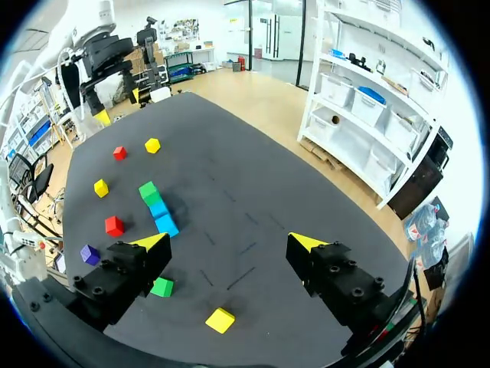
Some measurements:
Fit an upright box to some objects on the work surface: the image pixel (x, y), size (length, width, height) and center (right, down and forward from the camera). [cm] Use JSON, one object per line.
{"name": "red cube", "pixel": [114, 227], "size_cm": [3.9, 3.4, 3.1], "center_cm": [-26.3, 9.5, 24.6]}
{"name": "green cube", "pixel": [149, 193], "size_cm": [3.5, 3.4, 5.9], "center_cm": [-17.7, 3.1, 28.1]}

